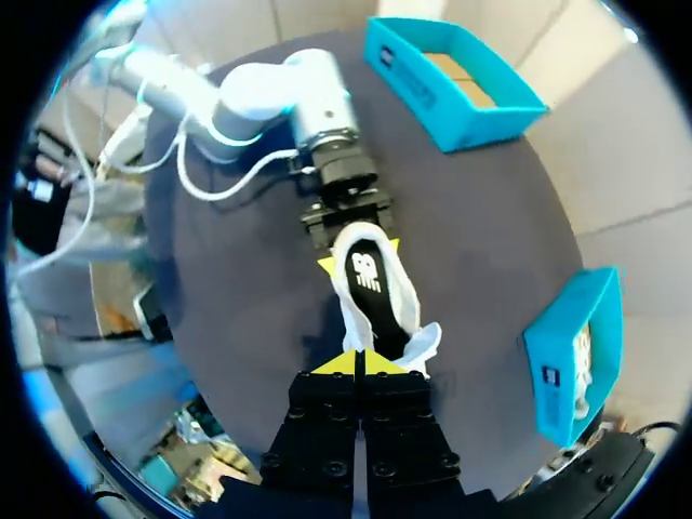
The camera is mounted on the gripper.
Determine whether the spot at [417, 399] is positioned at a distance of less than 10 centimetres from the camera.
yes
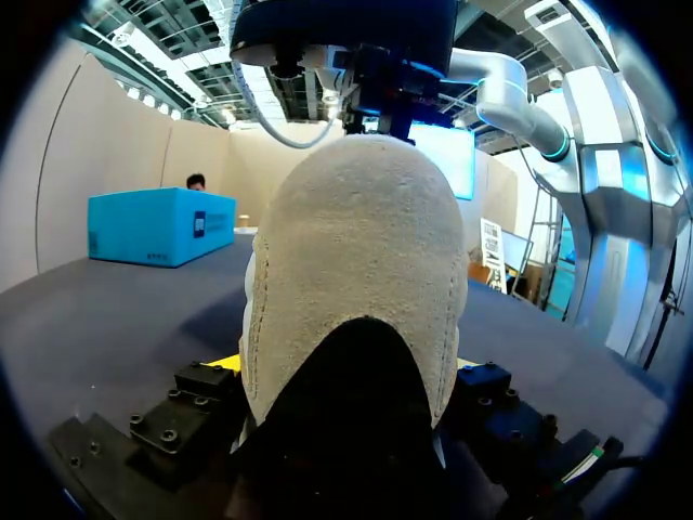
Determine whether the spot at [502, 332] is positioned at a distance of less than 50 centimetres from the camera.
yes
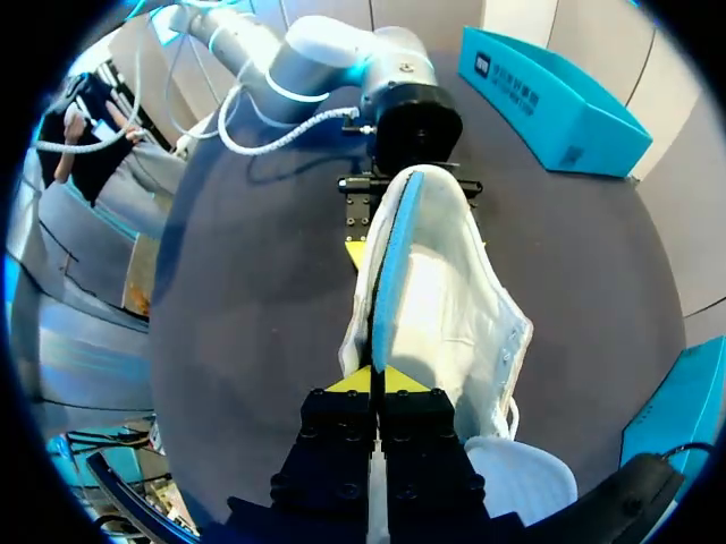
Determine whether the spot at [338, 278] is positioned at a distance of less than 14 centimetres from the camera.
no
